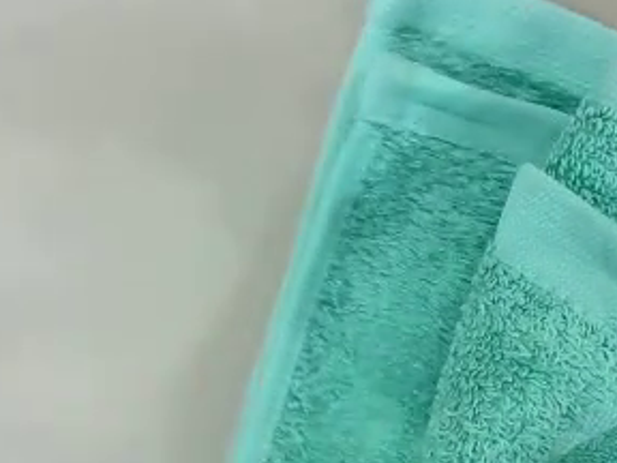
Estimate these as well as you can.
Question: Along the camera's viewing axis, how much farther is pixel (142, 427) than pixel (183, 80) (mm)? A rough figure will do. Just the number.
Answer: 32

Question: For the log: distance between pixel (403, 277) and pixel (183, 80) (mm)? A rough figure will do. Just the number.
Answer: 74

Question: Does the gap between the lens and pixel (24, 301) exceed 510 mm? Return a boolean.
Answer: false

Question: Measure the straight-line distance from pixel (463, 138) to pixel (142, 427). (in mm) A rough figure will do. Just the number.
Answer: 125

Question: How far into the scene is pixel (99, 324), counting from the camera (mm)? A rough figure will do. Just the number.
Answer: 215

